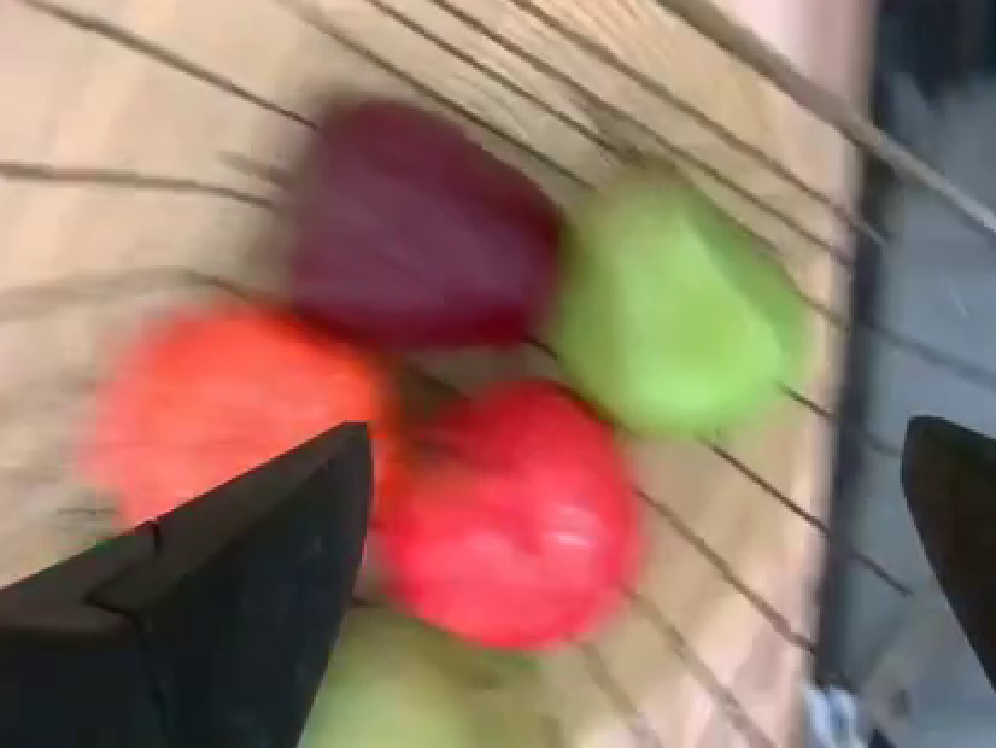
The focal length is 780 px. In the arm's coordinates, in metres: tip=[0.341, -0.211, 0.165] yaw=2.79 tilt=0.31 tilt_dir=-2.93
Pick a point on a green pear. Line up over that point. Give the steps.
Green pear: at (676, 319)
Where the gripper would land: (497, 320)
Gap right in the image ≈ 0.046 m
Gap up in the image ≈ 0.000 m
Image right, in the arm's axes = (cos(yaw), sin(yaw)) = (cos(2.79), sin(2.79)) = (-0.939, 0.344)
Image up, in the arm's axes = (-sin(yaw), cos(yaw)) = (-0.344, -0.939)
Move = gap right × image right + gap up × image up = 0.046 × (-0.939, 0.344) + 0.000 × (-0.344, -0.939) = (-0.043, 0.016) m
Target = tip + move = (0.341, -0.211) + (-0.043, 0.016) = (0.298, -0.195) m
Distance to move = √((-0.043)² + 0.016²) = 0.046 m
Lined up to begin with (within 0.02 m)? 0.046 ≥ 0.02, so no
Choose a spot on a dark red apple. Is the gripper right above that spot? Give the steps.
Dark red apple: at (423, 230)
Where the gripper would land: (497, 320)
Gap right in the image ≈ -0.020 m
Gap up in the image ≈ 0.025 m
Image right, in the arm's axes = (cos(yaw), sin(yaw)) = (cos(2.79), sin(2.79)) = (-0.939, 0.344)
Image up, in the arm's axes = (-sin(yaw), cos(yaw)) = (-0.344, -0.939)
Move = gap right × image right + gap up × image up = -0.020 × (-0.939, 0.344) + 0.025 × (-0.344, -0.939) = (0.010, -0.030) m
Target = tip + move = (0.341, -0.211) + (0.010, -0.030) = (0.351, -0.241) m
Distance to move = √(0.010² + (-0.030)²) = 0.032 m
Lined up (within 0.02 m)? 0.032 ≥ 0.02, so no
